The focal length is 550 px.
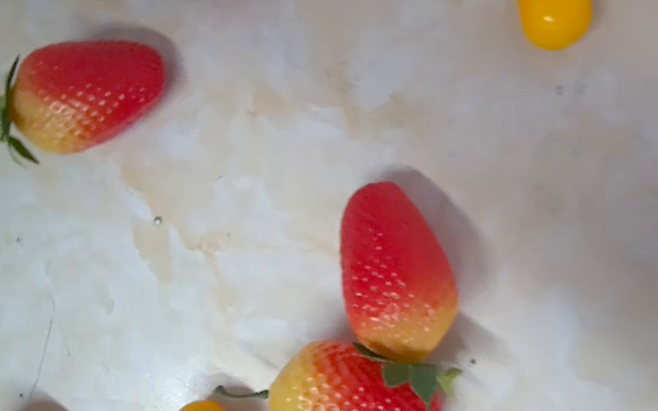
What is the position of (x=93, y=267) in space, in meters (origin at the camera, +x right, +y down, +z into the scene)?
(-0.098, 0.026, 0.248)

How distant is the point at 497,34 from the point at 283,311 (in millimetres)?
130

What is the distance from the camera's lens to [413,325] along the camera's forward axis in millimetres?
178

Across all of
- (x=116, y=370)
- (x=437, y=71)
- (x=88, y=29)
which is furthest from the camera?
(x=88, y=29)

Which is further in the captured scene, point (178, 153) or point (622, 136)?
point (178, 153)

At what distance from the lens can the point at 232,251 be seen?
9.08 inches

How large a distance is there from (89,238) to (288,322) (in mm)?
94

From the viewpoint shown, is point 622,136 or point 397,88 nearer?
point 622,136

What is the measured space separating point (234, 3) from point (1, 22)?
4.33 inches

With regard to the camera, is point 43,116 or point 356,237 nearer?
point 356,237

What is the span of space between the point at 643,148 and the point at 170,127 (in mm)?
187

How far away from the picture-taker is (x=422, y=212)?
21.0cm

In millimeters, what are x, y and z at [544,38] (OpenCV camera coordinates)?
(76, -54, 190)

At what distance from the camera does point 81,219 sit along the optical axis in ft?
0.827

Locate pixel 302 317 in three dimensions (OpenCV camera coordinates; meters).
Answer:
(-0.009, 0.042, 0.219)

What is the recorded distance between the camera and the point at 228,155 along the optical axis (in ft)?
0.775

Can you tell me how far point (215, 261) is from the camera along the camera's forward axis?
232 mm

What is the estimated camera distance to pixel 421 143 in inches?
8.41

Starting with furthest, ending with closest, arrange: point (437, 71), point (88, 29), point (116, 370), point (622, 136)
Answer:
point (88, 29) → point (116, 370) → point (437, 71) → point (622, 136)

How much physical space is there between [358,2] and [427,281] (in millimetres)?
111

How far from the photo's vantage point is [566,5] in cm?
18.6

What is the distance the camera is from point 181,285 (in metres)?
0.235

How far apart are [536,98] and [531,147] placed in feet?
0.056
